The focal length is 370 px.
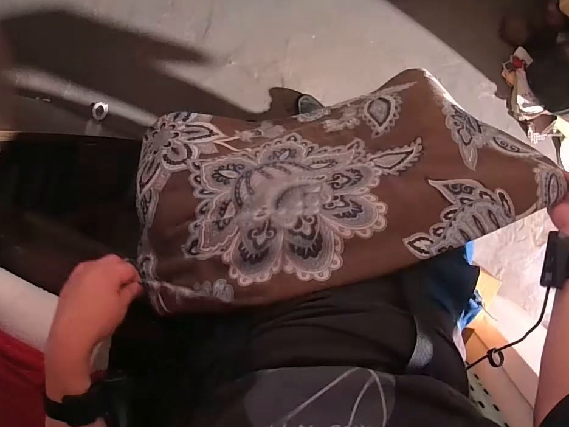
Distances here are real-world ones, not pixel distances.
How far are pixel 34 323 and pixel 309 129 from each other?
50.7 centimetres

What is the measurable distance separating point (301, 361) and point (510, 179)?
0.364 m

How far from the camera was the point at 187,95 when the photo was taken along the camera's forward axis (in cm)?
118.4

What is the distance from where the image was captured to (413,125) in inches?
20.75

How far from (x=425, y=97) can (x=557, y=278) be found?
34.9 centimetres

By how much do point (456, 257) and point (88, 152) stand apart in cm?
87.1

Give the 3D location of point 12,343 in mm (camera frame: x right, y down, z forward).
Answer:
(-363, 162, 375)

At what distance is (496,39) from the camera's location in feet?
3.477

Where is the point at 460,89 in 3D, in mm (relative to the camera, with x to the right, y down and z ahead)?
(573, -418, 1083)

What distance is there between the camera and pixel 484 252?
1192mm

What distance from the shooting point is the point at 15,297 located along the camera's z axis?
1.358 ft

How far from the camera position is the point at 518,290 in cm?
115.1

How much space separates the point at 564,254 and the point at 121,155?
3.592 ft

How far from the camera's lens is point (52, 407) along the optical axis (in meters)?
0.303

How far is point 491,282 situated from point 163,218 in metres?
0.543

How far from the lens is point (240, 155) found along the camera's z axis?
0.528 m

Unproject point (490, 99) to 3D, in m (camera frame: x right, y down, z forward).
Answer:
(0.689, -0.398, 1.083)

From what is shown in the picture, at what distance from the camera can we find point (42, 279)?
18.34 inches
